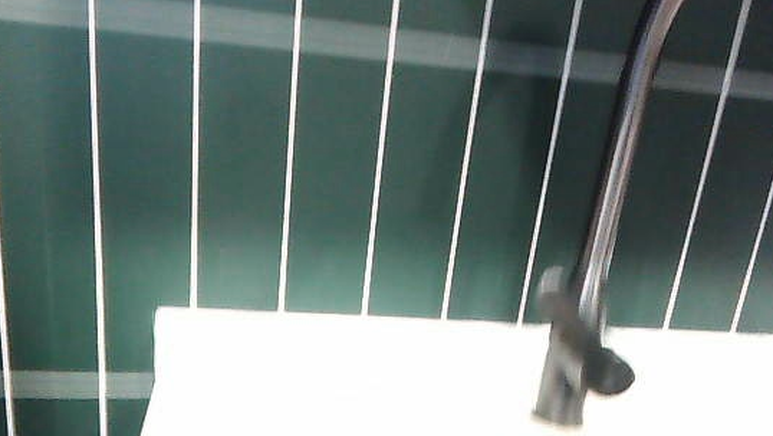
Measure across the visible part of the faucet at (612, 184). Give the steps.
Physical size ≈ 32.7 cm
Endpoints: (570, 425), (642, 13)
Apparent size = √((642 - 570)² + (425 - 13)²) = 418 px
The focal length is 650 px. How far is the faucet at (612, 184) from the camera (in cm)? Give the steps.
Distance = focal length × physical size / apparent size = 650 × 32.7 / 418 = 50.8 cm
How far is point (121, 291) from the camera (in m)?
0.558
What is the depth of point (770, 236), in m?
0.639
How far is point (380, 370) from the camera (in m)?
0.609
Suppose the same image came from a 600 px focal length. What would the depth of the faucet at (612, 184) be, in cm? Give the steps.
Distance = focal length × physical size / apparent size = 600 × 32.7 / 418 = 46.9 cm
